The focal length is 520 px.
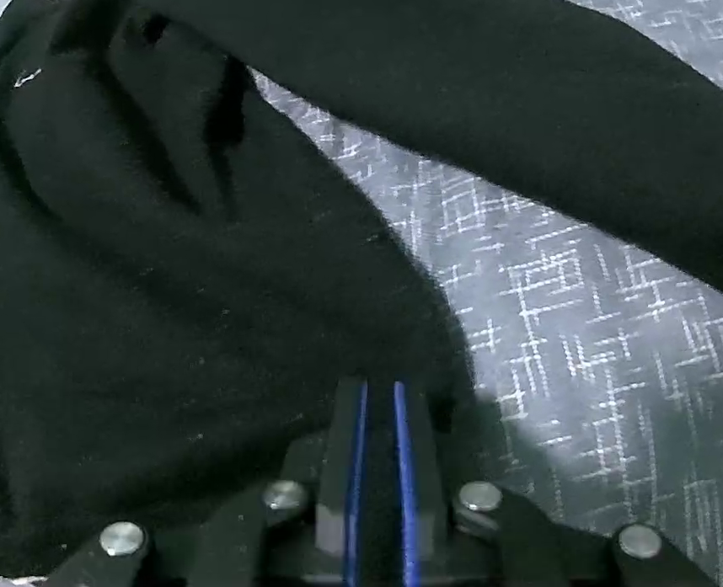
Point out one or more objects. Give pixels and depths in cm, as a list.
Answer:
- grey patterned bed (634, 360): 13.7 cm
- sweater (145, 292): 21.5 cm

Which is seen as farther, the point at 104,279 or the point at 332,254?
the point at 104,279

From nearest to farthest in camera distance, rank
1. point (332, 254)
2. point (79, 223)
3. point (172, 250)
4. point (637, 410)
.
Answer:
1. point (637, 410)
2. point (332, 254)
3. point (172, 250)
4. point (79, 223)

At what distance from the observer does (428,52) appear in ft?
0.633

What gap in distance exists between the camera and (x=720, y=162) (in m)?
0.119

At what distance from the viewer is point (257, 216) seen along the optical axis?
211mm

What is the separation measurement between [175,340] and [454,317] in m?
0.111

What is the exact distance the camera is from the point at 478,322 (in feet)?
0.535

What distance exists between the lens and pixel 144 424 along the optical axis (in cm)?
18.8

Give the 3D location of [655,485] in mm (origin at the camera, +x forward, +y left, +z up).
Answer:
(121, -81, -55)

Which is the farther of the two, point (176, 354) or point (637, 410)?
point (176, 354)

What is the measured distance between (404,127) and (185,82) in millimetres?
142

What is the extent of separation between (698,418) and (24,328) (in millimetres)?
307

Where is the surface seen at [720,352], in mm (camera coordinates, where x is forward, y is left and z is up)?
(125, -105, -19)

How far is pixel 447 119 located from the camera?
0.179 meters

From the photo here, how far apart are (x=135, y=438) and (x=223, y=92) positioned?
0.566 ft

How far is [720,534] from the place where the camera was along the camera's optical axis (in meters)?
0.108

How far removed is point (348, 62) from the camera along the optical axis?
8.13 inches
